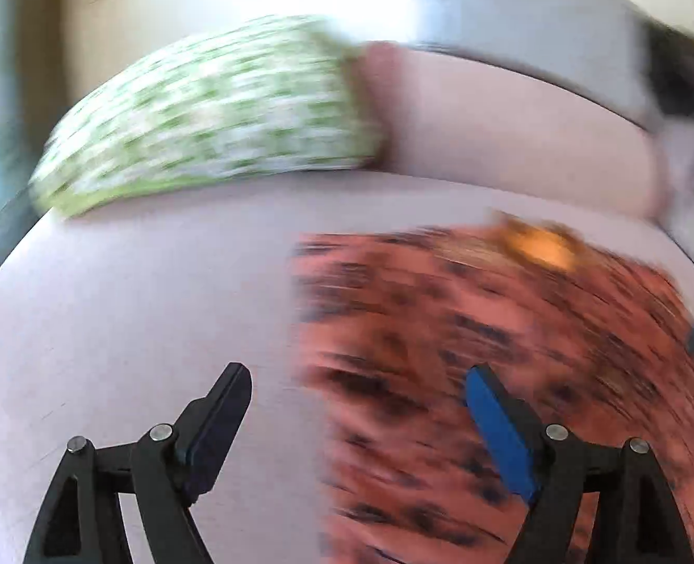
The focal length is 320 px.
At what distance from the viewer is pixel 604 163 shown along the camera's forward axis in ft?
1.52

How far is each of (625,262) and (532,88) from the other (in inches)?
15.70

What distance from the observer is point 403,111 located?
0.48m

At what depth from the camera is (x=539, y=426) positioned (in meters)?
0.07

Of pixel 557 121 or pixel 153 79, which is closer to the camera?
pixel 153 79

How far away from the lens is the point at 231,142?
0.37 metres

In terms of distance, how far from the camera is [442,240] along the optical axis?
0.24 meters

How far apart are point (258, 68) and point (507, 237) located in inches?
13.75

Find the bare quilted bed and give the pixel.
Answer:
(123, 314)

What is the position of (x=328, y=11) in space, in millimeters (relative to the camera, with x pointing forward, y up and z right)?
(567, 646, -51)

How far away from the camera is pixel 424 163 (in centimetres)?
51.3

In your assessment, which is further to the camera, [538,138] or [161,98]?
[538,138]

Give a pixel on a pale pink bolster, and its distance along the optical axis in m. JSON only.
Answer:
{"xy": [504, 131], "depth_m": 0.469}

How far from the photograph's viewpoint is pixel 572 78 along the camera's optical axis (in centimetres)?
46.8

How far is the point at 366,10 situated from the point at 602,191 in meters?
0.67

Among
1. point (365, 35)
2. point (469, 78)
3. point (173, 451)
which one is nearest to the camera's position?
point (173, 451)

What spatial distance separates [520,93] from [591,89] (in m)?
0.24

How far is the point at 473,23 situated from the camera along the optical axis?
0.46 m

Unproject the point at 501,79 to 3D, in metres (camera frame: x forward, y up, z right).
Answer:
(0.444, 0.364, 0.274)
